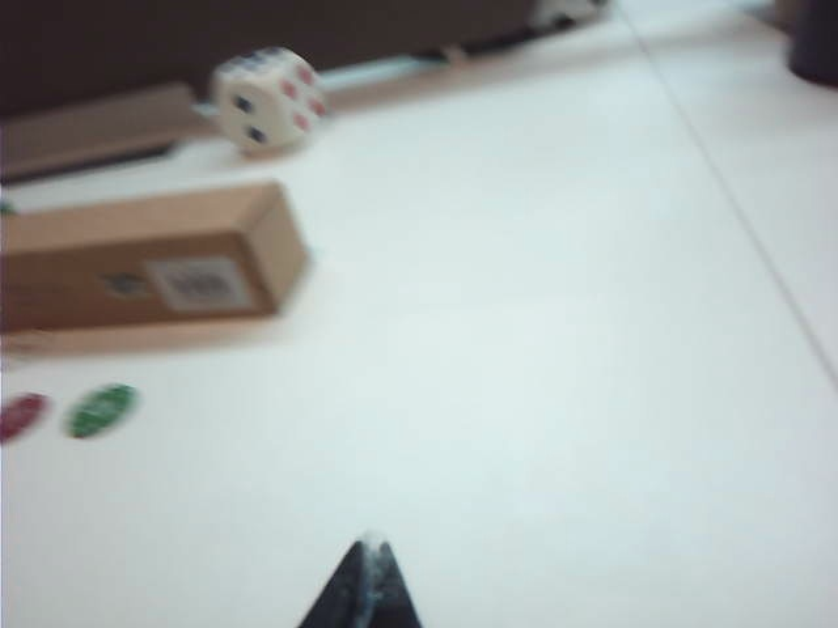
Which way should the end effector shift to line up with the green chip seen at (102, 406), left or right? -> left
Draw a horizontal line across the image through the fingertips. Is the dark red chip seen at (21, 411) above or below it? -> above
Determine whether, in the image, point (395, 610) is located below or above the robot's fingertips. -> below
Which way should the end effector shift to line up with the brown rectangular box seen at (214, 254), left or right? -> left
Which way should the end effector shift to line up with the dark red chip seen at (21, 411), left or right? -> left
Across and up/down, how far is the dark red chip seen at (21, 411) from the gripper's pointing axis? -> 24 cm to the left; 16 cm down
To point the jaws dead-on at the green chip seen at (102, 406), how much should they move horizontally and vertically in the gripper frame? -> 18 cm to the left; 14 cm down
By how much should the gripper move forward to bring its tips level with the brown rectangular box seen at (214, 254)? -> about 26 cm
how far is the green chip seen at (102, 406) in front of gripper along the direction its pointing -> about 20 cm
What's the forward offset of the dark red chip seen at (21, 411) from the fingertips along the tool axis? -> about 21 cm
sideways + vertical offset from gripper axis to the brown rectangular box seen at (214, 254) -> 12 cm to the left; 7 cm down
